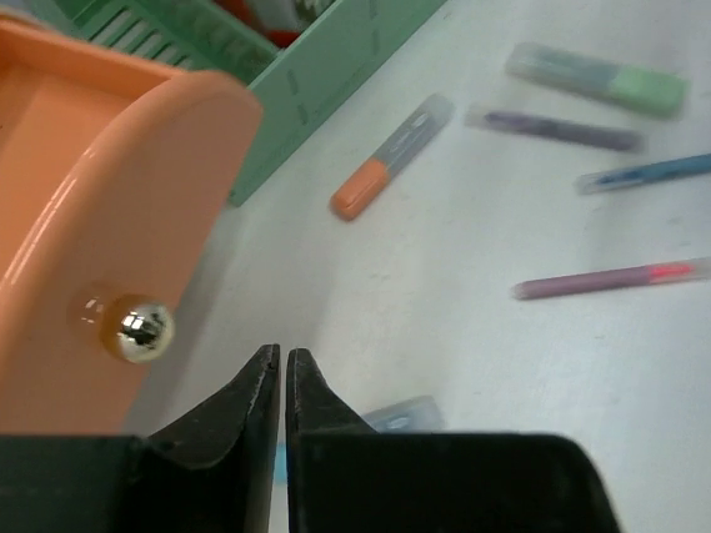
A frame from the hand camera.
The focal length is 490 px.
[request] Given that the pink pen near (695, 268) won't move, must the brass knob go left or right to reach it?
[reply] Right
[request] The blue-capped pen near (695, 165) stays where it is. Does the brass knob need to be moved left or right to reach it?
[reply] Right
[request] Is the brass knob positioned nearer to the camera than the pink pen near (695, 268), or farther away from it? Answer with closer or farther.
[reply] Closer
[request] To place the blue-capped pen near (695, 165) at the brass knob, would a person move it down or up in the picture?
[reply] Down
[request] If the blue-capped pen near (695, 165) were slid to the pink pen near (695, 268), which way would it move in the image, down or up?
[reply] Down
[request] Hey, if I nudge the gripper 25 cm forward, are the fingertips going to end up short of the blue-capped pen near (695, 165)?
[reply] No
